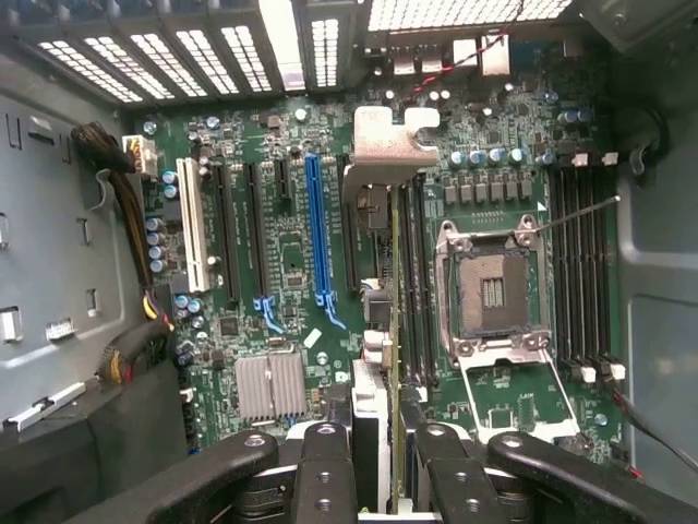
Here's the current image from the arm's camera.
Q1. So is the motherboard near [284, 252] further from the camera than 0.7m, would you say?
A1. No.

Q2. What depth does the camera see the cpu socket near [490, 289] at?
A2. ~0.296m.

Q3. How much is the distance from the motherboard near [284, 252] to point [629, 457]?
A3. ~0.286m.

